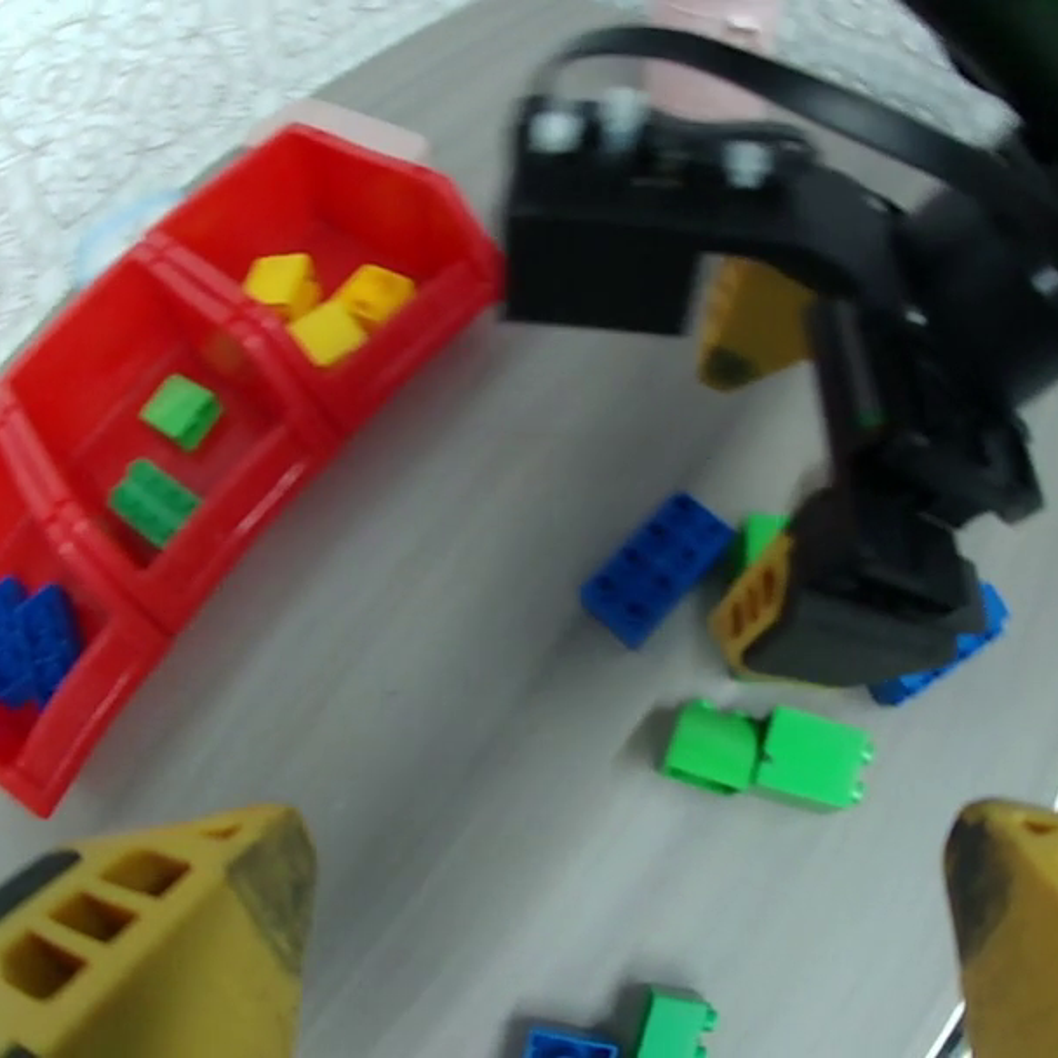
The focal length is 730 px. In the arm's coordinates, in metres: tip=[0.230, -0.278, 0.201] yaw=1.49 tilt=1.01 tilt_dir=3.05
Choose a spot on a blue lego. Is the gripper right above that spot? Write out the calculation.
Blue lego: at (660, 564)
Spot straight below the gripper: (609, 881)
Error right in the picture ≈ 0.020 m
Error up in the picture ≈ 0.127 m
Picture right, in the arm's axes = (cos(yaw), sin(yaw)) = (cos(1.49), sin(1.49)) = (0.081, 0.997)
Picture up, in the arm's axes = (-sin(yaw), cos(yaw)) = (-0.997, 0.081)
Move = error right × picture right + error up × picture up = 0.020 × (0.081, 0.997) + 0.127 × (-0.997, 0.081) = (-0.125, 0.030) m
Goal = tip + move = (0.230, -0.278) + (-0.125, 0.030) = (0.105, -0.248) m
Distance to move = √((-0.125)² + 0.030²) = 0.129 m
Lined up (within 0.02 m)? 0.129 ≥ 0.02, so no
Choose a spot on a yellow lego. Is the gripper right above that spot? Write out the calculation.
Yellow lego: at (279, 281)
Spot straight below the gripper: (609, 881)
Error right in the picture ≈ -0.183 m
Error up in the picture ≈ 0.280 m
Picture right, in the arm's axes = (cos(yaw), sin(yaw)) = (cos(1.49), sin(1.49)) = (0.081, 0.997)
Picture up, in the arm's axes = (-sin(yaw), cos(yaw)) = (-0.997, 0.081)
Move = error right × picture right + error up × picture up = -0.183 × (0.081, 0.997) + 0.280 × (-0.997, 0.081) = (-0.294, -0.160) m
Goal = tip + move = (0.230, -0.278) + (-0.294, -0.160) = (-0.064, -0.438) m
Distance to move = √((-0.294)² + (-0.160)²) = 0.335 m
Lined up (within 0.02 m)? 0.335 ≥ 0.02, so no
